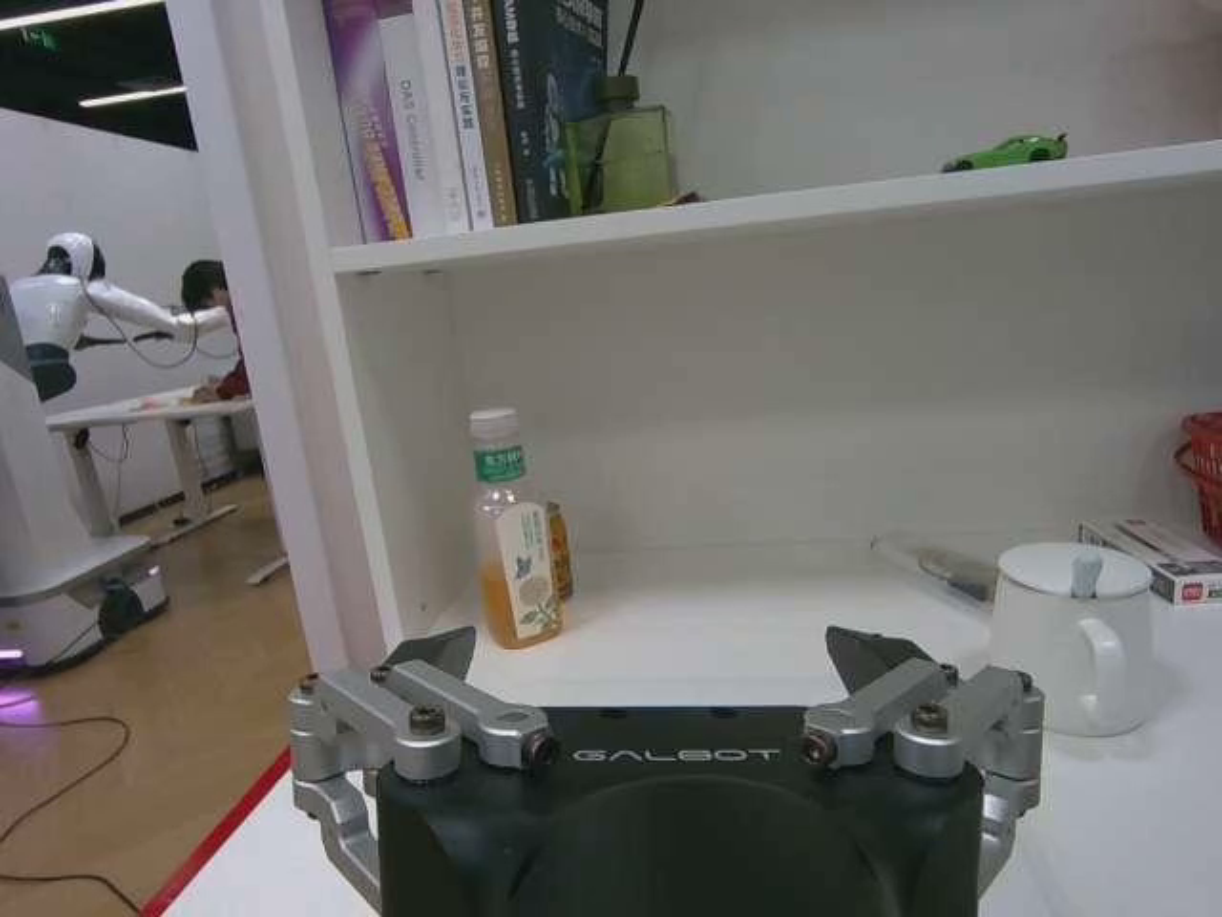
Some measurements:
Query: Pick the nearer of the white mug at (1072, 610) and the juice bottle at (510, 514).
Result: The white mug
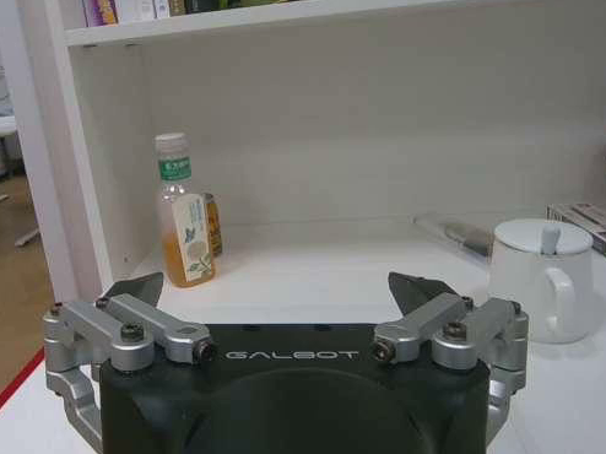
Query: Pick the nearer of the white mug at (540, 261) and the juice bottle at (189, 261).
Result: The white mug
